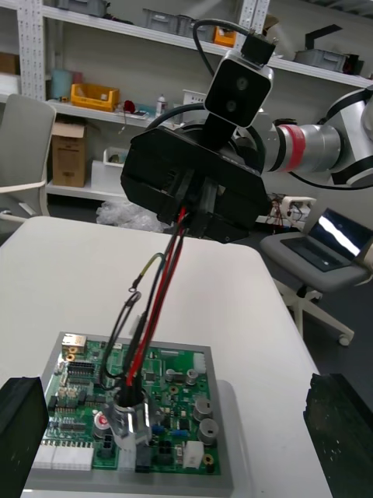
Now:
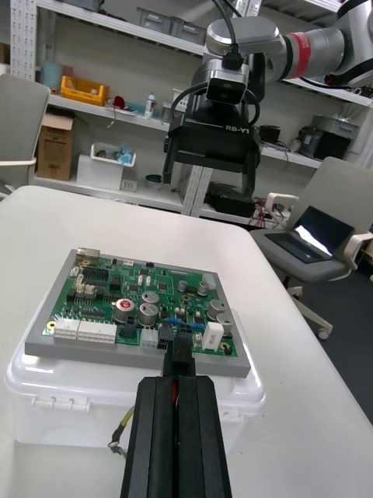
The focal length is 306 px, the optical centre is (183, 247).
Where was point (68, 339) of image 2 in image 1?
[43, 469]
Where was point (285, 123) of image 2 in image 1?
[302, 115]
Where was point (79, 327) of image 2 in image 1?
[54, 456]
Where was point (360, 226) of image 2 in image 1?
out of view
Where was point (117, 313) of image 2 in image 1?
[96, 429]
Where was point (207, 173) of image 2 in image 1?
hidden
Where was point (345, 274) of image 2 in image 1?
[366, 279]
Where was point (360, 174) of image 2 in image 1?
out of view
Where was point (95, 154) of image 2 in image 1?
[108, 159]
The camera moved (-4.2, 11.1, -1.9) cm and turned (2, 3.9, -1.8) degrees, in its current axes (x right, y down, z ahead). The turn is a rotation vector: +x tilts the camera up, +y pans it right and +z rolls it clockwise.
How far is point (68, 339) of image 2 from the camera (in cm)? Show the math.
Same point in image 1: (43, 469)
Lens distortion: too large to triangulate
Depth ≈ 25.1 cm
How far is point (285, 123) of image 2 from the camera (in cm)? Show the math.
Same point in image 1: (302, 115)
Lens distortion: small
Corrected for the turn = (302, 115) rotated by (-2, -3.9, 1.8) degrees = (281, 134)
Disparity in y = 134 - 123 = 11 px
Pixels from centre = 134 - 247 = -113 px
Depth = (focal length × move down - pixels from centre × move ahead) / disparity = (306 × 11.1 - (-113) × (-1.9)) / 11 = (3396.6 - 214.7) / 11 = 3181.9 / 11 = 289.3 cm
